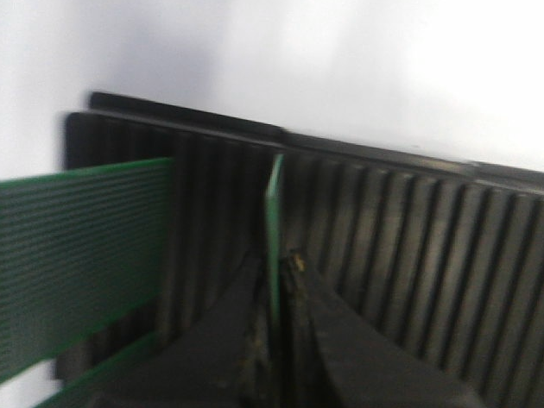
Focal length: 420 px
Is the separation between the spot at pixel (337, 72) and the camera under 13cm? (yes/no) no
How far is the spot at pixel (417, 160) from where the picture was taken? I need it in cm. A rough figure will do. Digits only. 18
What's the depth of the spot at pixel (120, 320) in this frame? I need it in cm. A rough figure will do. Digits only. 19
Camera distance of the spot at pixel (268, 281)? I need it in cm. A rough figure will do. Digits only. 10
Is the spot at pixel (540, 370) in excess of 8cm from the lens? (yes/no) yes
